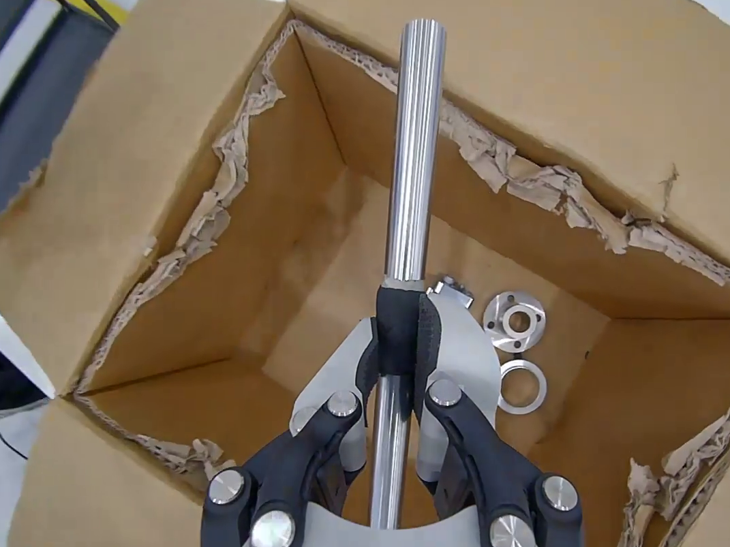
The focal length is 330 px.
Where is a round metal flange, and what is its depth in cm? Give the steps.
Pixel: (516, 321)
Edges: (499, 294), (531, 347)
Apparent size = √((531 − 499)² + (347 − 294)²) = 62 px
Physical size ≈ 5.8 cm
Distance = focal length × physical size ÷ apparent size = 330 × 5.8 ÷ 62 = 30.9 cm
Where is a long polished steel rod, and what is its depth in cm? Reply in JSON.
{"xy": [419, 155], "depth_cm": 10.7}
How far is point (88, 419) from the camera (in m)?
0.157
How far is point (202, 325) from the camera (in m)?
0.232
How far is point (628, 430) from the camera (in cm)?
20.6
